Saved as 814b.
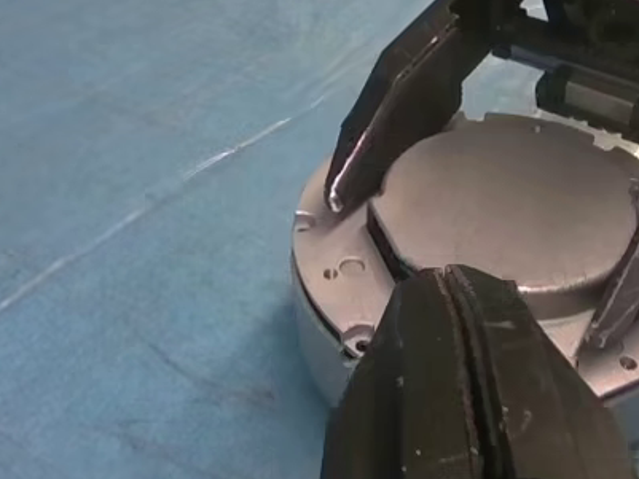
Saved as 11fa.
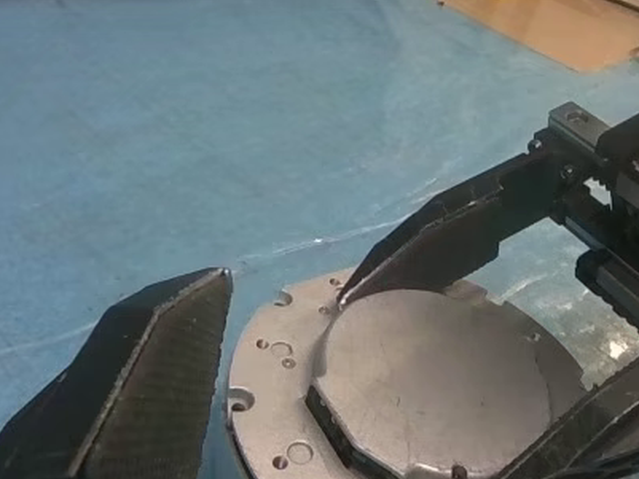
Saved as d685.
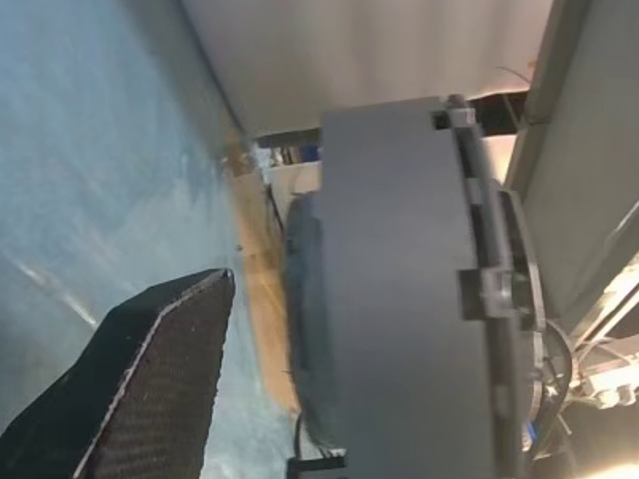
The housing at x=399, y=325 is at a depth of 4.1 in.
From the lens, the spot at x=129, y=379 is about 2.7 in away.
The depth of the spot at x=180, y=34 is 26.2 in.
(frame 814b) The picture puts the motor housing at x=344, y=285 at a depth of 5.0 in.
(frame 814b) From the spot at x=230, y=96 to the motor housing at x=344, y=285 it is 5.7 in.
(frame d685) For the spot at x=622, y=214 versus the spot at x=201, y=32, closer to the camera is the spot at x=622, y=214.
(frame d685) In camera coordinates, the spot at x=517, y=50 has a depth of 32.7 in.
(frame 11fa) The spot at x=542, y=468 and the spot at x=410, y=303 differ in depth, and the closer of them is the spot at x=542, y=468.
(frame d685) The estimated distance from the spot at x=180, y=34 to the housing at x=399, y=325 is 24.7 in.
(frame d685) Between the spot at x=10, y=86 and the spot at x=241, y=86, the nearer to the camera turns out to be the spot at x=10, y=86.
